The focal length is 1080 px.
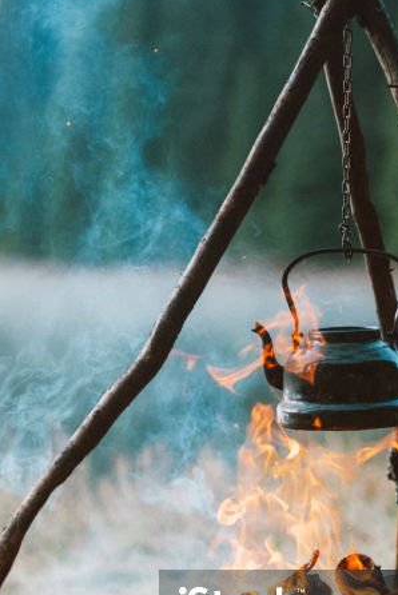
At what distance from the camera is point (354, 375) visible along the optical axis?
2.41 metres

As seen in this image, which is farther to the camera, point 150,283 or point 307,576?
point 150,283

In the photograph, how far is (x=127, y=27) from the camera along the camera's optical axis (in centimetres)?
1891

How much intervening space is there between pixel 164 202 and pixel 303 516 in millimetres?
3057

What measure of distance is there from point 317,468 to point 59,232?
455 inches

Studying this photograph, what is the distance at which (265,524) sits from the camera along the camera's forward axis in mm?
6531

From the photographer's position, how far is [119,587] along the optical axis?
547cm

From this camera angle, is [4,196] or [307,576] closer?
[307,576]

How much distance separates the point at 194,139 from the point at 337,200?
3469mm

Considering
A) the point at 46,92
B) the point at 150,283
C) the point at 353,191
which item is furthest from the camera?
the point at 46,92

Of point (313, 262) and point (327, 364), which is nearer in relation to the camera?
point (327, 364)

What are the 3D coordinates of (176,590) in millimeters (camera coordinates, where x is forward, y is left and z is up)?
(3294, 69, -906)

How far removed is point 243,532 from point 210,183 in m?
15.5

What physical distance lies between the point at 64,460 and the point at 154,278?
8.54 m

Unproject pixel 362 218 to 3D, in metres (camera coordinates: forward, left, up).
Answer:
(3.00, -0.45, 0.22)

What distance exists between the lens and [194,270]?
97.9 inches

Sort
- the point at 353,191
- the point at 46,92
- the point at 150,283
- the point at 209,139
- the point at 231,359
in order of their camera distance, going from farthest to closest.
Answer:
1. the point at 46,92
2. the point at 209,139
3. the point at 150,283
4. the point at 231,359
5. the point at 353,191

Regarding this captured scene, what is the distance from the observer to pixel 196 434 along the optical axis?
9.14 meters

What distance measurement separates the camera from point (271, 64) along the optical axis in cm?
1836

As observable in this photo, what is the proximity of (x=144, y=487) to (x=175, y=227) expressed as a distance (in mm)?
4490

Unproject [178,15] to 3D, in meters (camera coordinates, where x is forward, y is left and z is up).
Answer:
(18.90, 0.34, 4.76)

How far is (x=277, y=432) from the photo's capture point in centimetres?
325

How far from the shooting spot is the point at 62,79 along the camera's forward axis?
18239 mm
